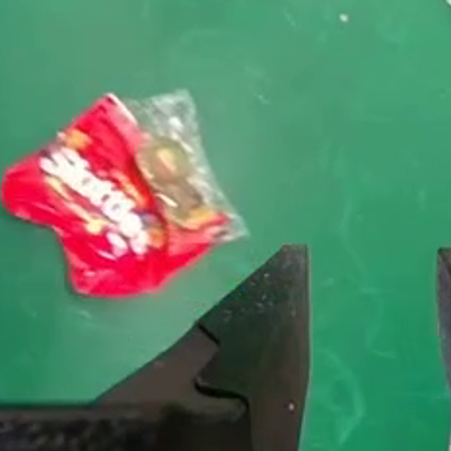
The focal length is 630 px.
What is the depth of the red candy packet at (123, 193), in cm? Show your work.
Real size: about 8.0 cm
Opposite edges: (78, 119), (172, 273)
Size in the image = sqrt((172 - 78)^2 + (273 - 119)^2) = 180 px
Depth = focal length * real size / size in the image = 630 * 8.0 / 180 = 28.0 cm
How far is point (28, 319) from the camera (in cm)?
26.4
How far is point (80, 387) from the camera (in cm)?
26.9
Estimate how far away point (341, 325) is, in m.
0.33
